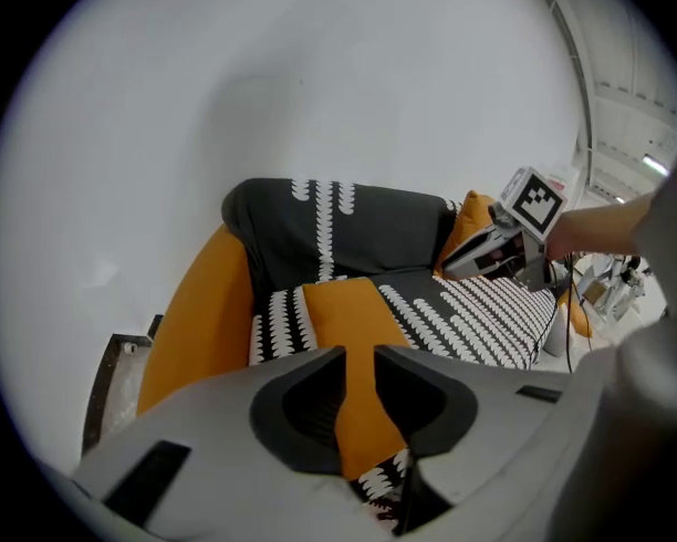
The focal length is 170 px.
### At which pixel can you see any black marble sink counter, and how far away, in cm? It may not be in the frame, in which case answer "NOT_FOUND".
NOT_FOUND

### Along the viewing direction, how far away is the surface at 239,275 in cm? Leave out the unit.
32.9

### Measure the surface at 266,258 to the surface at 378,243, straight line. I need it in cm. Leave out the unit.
34.8

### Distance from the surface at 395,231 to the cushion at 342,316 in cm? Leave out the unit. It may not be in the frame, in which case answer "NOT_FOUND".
35.7

